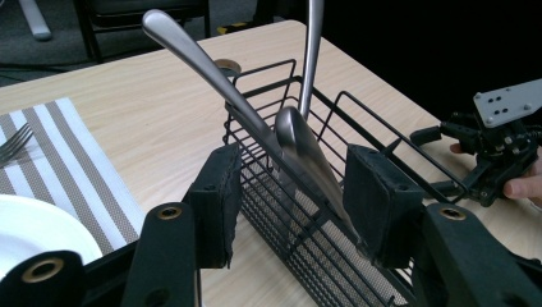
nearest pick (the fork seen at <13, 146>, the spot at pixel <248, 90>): The fork seen at <13, 146>
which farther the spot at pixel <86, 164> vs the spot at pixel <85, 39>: The spot at pixel <85, 39>
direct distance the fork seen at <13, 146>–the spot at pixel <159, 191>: 5.9 inches
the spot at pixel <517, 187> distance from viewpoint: 11.6 inches
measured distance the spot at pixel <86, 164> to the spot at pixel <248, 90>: 9.2 inches
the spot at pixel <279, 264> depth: 10.6 inches
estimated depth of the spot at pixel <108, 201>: 10.8 inches
